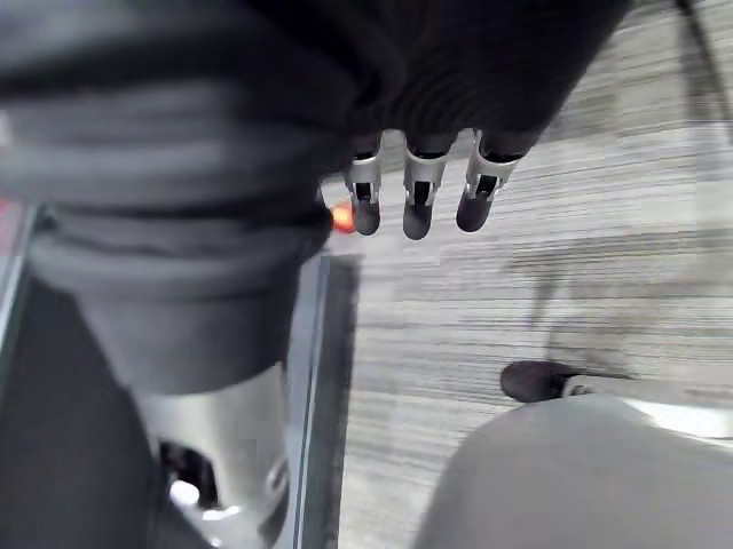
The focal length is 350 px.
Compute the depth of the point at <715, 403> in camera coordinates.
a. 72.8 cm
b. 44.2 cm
b.
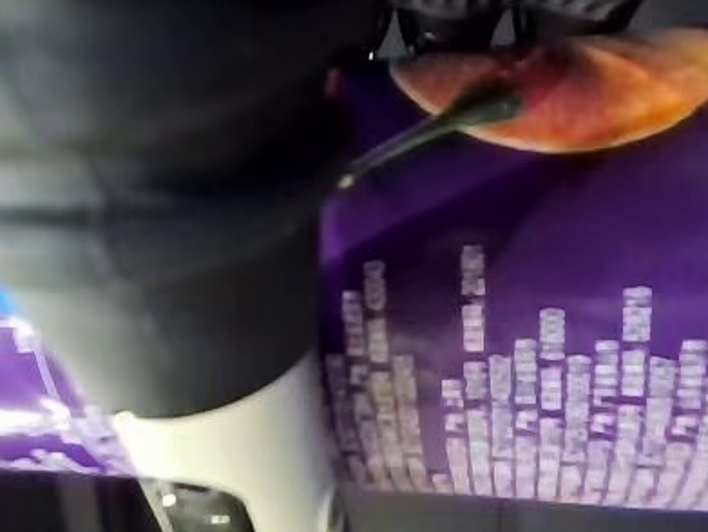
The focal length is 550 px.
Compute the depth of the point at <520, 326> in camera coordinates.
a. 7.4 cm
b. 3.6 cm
a.
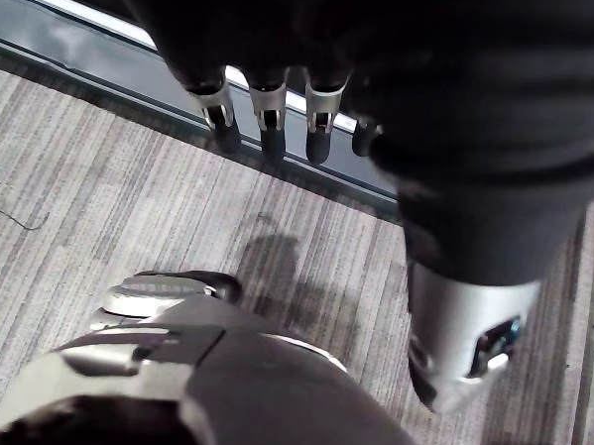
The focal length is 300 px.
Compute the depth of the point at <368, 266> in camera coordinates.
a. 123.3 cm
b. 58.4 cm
b.
